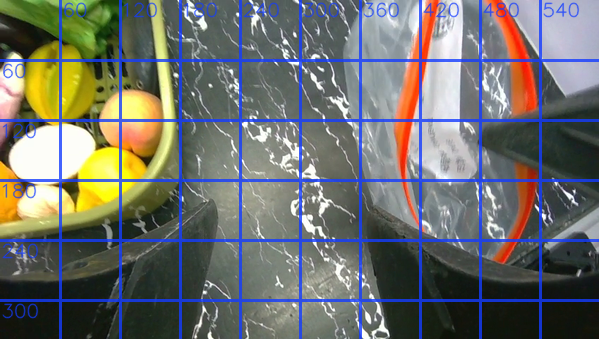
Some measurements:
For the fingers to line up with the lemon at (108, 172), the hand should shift 7.1 inches to the left.
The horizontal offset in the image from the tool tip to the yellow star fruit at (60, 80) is 10.1 inches to the left.
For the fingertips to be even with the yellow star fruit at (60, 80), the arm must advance 8.1 inches.
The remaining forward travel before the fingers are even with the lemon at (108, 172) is 4.2 inches.
